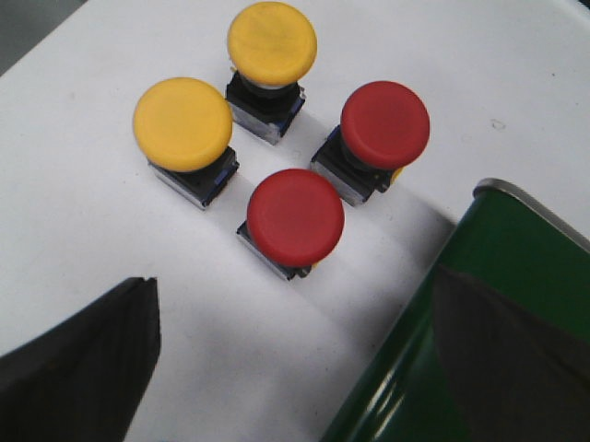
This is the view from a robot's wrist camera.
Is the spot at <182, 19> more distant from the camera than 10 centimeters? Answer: Yes
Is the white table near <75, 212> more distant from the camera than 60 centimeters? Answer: No
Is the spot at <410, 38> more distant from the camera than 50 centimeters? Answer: No
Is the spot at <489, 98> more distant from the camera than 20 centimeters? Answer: Yes
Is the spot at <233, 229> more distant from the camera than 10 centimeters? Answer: Yes
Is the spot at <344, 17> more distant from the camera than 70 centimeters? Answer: No
